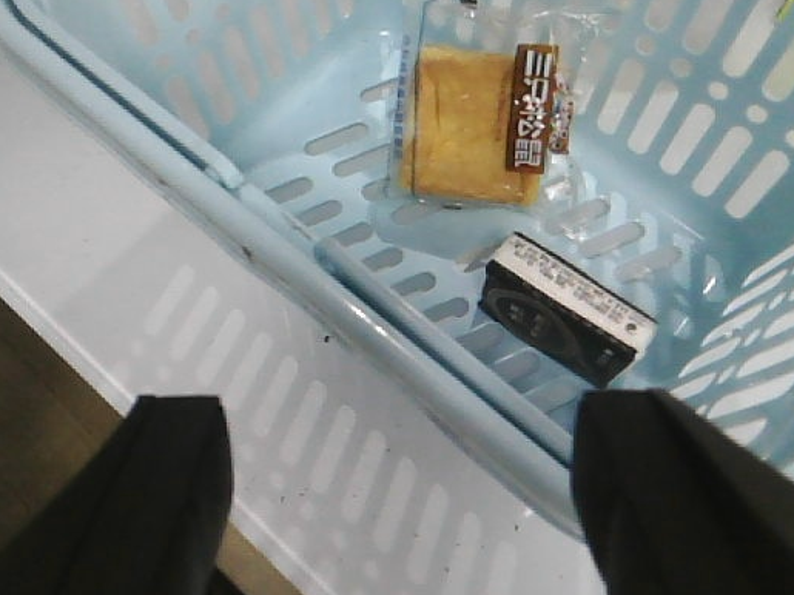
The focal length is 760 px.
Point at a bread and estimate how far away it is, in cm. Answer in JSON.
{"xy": [457, 147], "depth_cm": 37.1}
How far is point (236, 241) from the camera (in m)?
0.211
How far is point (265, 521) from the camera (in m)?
0.355
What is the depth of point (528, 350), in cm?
37.6
